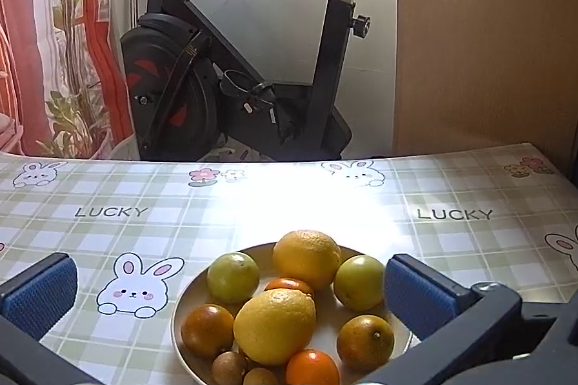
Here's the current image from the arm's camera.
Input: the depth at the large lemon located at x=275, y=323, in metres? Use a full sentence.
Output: From the lens, the large lemon located at x=275, y=323 is about 0.313 m away.
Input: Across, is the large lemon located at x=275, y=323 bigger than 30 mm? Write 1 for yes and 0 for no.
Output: 1
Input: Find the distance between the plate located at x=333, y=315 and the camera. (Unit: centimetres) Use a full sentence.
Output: From the lens, the plate located at x=333, y=315 is about 37.7 cm away.
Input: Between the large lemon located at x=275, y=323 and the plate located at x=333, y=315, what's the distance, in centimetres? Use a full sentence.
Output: Taking depth into account, the large lemon located at x=275, y=323 and the plate located at x=333, y=315 are 8.7 cm apart.
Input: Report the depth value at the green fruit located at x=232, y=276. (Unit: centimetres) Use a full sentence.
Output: The distance between the lens and the green fruit located at x=232, y=276 is 38.6 cm.
